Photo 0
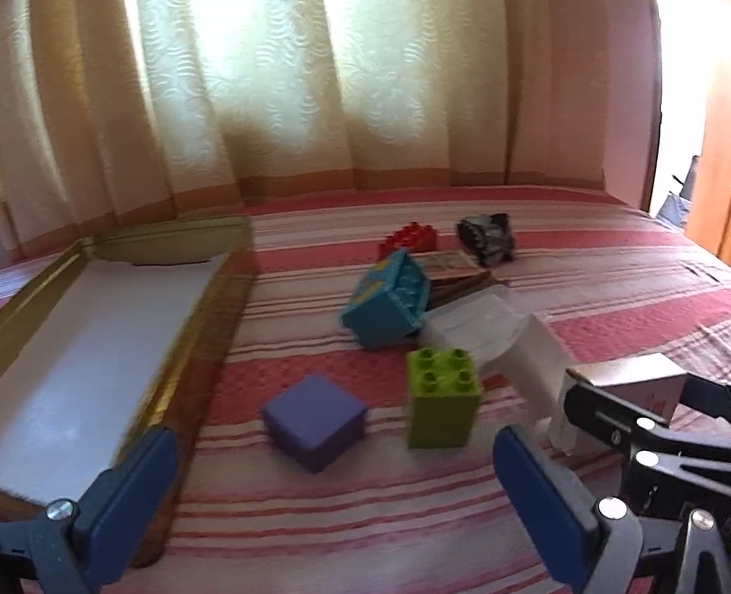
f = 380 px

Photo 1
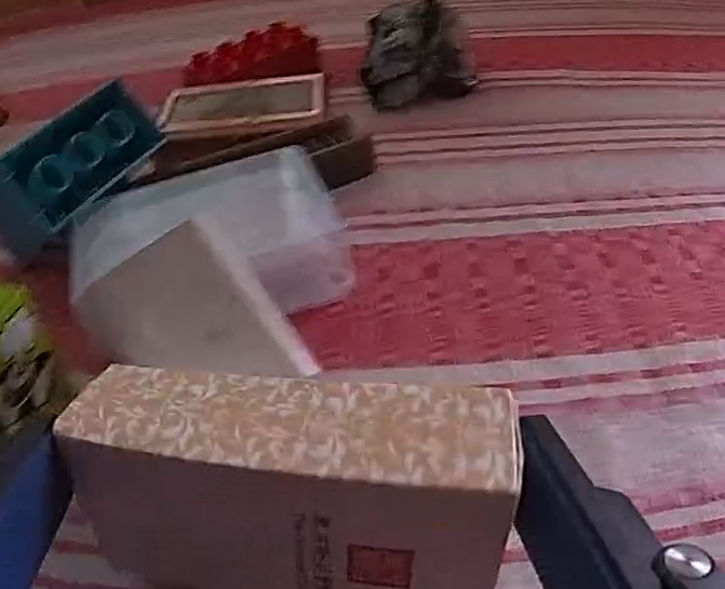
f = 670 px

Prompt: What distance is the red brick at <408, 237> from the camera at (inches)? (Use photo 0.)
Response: The depth is 13.9 inches.

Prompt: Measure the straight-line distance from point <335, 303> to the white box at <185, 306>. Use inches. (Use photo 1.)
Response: They're about 2.3 inches apart.

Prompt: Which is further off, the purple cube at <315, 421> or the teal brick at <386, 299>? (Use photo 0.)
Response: I'd go with the teal brick.

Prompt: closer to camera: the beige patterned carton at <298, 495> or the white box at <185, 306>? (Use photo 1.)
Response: The beige patterned carton is closest.

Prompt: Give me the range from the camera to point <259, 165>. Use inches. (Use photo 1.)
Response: That's 8.1 inches.

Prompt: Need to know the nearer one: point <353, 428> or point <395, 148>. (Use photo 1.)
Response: Point <353, 428> is in front.

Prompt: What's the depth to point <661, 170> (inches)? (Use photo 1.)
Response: That's 9.2 inches.

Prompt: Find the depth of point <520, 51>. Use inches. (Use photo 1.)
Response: Somewhere near 12.7 inches.

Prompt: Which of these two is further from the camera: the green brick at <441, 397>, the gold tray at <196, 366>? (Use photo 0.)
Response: The gold tray, by depth.

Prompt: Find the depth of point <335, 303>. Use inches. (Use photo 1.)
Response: Around 7.7 inches.

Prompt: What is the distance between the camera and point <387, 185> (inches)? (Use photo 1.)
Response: About 9.4 inches from the camera.

